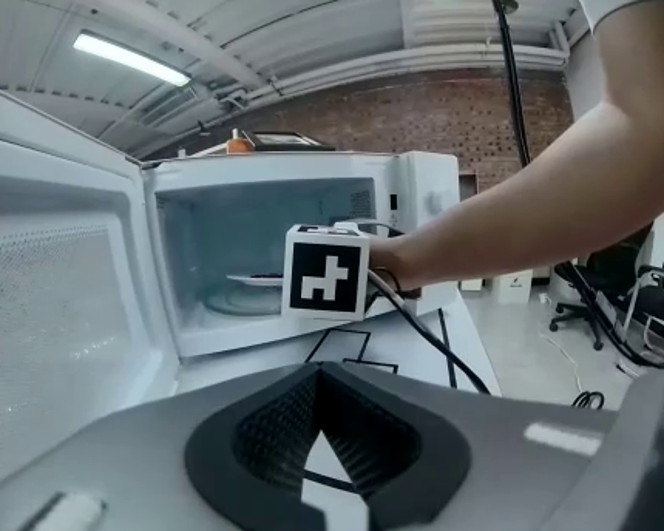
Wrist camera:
Range to the oven at (272, 263)? Give it in meters. Just the number. Write 'unknown' for anything that's not in the picture.
Answer:
0.51
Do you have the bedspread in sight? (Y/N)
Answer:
N
